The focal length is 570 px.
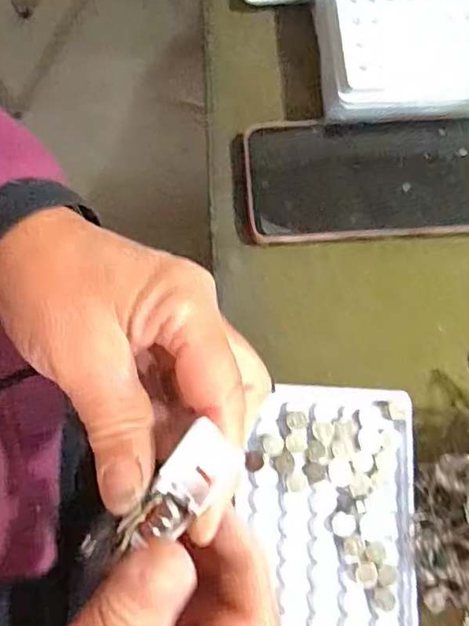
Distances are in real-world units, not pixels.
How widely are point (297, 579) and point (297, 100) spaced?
27.9 cm

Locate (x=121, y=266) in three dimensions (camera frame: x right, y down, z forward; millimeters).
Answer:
(-41, -17, 203)

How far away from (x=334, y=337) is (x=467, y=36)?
0.655ft

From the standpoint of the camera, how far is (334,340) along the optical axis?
0.346 m

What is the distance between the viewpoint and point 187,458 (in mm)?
202

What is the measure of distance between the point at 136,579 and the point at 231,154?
0.834 ft

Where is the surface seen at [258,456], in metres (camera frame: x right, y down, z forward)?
(0.013, 0.077, 0.319)

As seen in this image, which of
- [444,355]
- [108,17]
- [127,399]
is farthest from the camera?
[108,17]

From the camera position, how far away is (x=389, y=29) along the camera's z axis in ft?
1.106

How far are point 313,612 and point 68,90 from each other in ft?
3.815

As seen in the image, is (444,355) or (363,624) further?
(444,355)

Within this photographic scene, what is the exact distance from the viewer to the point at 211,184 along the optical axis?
358 mm

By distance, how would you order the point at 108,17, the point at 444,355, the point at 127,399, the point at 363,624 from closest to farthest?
the point at 127,399
the point at 363,624
the point at 444,355
the point at 108,17

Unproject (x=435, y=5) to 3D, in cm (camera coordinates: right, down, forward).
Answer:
(12.5, -19.1, 34.2)

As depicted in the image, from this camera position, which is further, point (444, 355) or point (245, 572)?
point (444, 355)

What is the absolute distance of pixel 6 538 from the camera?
0.890ft

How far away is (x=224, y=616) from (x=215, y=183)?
9.45 inches

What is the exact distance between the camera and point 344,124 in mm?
356

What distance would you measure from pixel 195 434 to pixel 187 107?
3.436ft

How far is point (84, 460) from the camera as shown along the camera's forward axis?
42.9cm

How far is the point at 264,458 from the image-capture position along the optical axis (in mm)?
318

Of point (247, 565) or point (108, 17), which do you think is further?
point (108, 17)

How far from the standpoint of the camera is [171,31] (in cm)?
112.6
